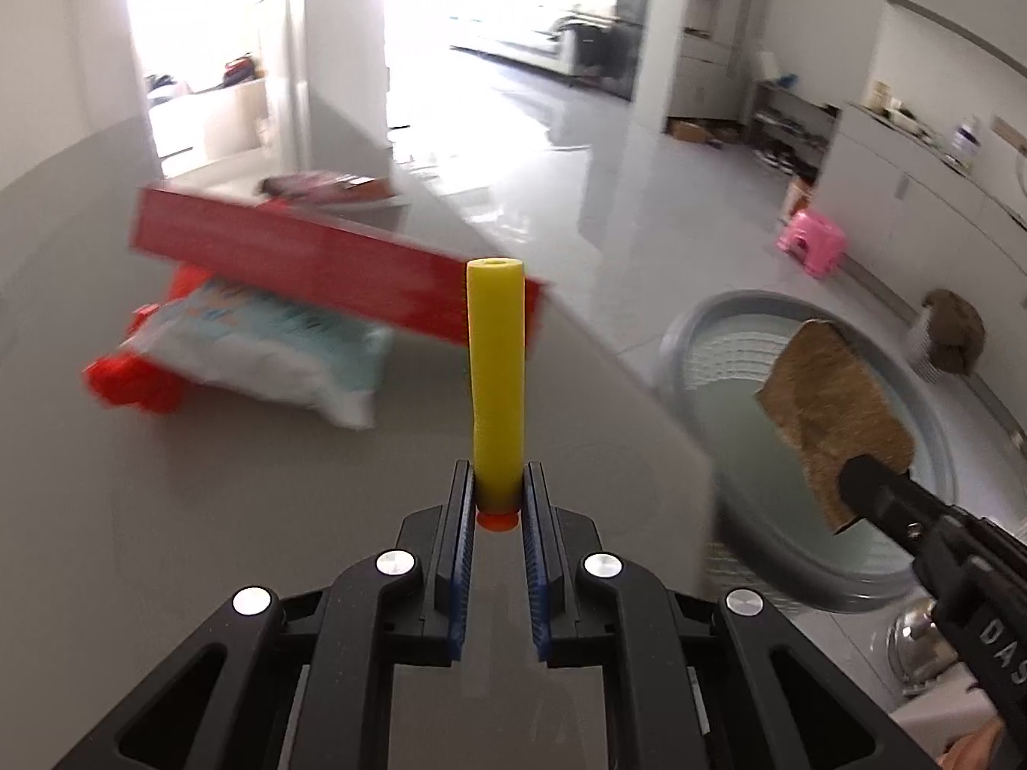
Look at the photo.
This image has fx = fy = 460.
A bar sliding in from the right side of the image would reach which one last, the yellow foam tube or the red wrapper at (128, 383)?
The red wrapper
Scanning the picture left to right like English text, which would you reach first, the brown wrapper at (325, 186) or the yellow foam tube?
The brown wrapper
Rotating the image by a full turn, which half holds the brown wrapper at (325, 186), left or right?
Left
